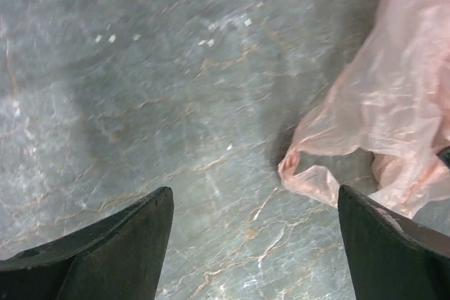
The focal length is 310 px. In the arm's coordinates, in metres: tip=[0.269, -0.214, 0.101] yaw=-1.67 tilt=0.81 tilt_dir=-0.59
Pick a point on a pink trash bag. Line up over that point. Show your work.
Pink trash bag: at (446, 82)
Where the gripper would land: (202, 161)
Gap right in the picture ≈ 0.173 m
Gap up in the picture ≈ 0.055 m
Picture right, in the arm's axes = (cos(yaw), sin(yaw)) = (cos(-1.67), sin(-1.67)) = (-0.099, -0.995)
Picture up, in the arm's axes = (-sin(yaw), cos(yaw)) = (0.995, -0.099)
Move = gap right × picture right + gap up × picture up = 0.173 × (-0.099, -0.995) + 0.055 × (0.995, -0.099) = (0.038, -0.178) m
New position = tip + move = (0.269, -0.214) + (0.038, -0.178) = (0.307, -0.392) m
Distance to move = √(0.038² + (-0.178)²) = 0.182 m
Lined up before moving (within 0.02 m)? 0.182 ≥ 0.02, so no
